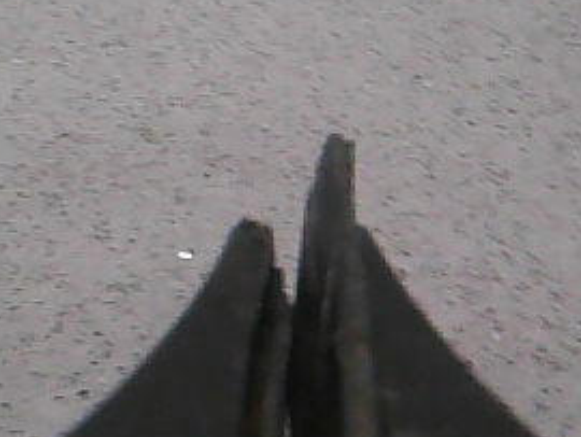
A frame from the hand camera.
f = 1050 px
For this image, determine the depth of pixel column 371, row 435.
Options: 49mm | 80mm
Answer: 80mm
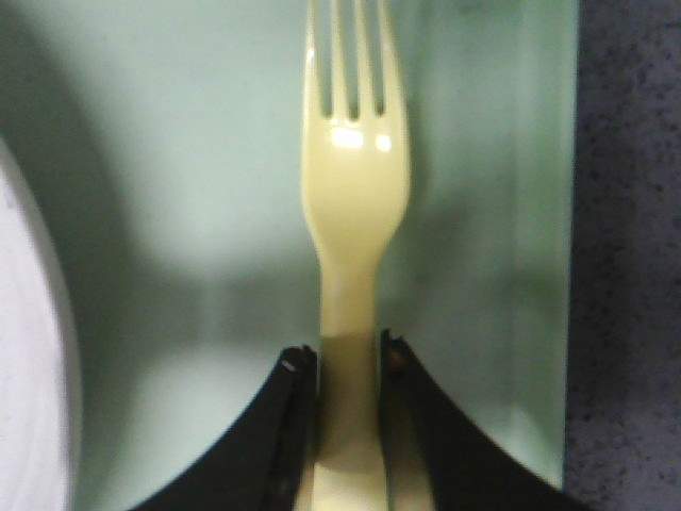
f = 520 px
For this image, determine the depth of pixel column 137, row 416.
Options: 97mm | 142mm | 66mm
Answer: 142mm
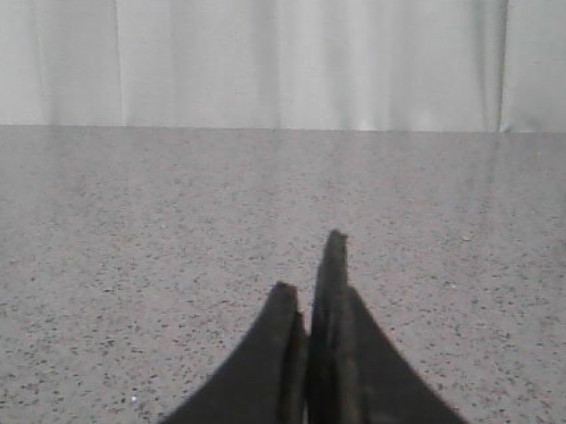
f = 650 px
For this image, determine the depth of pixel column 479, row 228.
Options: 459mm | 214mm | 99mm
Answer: 459mm
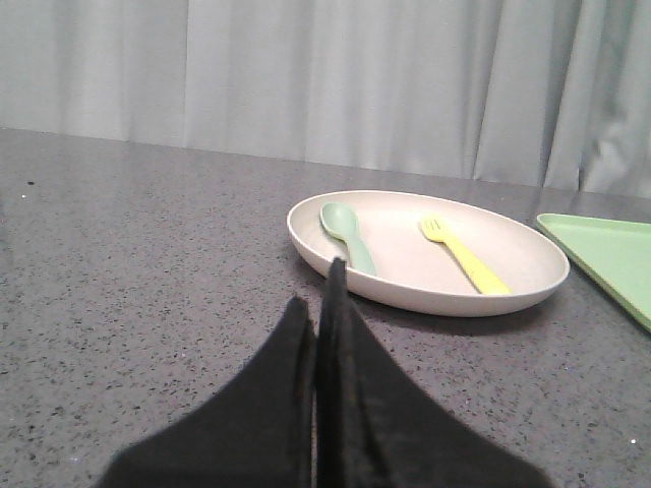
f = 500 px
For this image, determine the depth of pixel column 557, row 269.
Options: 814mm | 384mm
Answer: 384mm
